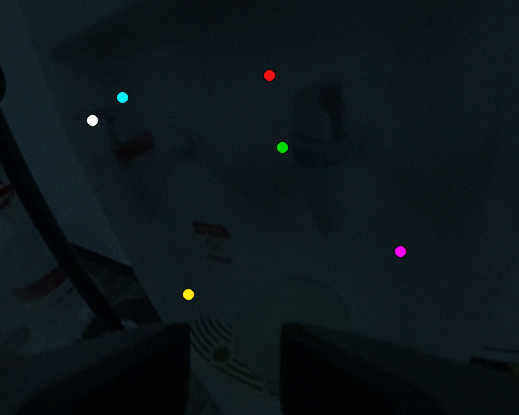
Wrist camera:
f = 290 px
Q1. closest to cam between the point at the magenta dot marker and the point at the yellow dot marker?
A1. point at the magenta dot marker

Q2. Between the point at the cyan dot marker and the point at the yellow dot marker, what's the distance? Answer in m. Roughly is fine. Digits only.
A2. 0.21

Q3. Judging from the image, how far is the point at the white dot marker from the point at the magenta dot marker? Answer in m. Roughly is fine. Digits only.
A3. 0.23

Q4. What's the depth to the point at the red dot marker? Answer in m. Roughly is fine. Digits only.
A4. 0.15

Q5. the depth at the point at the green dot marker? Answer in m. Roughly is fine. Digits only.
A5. 0.18

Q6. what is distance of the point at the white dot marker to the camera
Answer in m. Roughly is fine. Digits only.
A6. 0.19

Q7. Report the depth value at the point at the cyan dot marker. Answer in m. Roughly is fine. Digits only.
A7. 0.19

